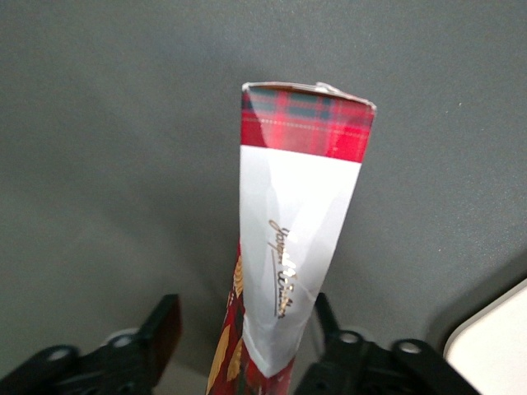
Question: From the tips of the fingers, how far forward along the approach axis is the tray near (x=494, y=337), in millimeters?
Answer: 41 millimeters

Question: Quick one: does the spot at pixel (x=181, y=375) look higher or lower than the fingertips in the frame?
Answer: lower

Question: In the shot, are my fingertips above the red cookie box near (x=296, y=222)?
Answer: no

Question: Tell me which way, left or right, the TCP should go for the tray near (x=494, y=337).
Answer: right

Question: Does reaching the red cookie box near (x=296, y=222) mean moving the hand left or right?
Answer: right

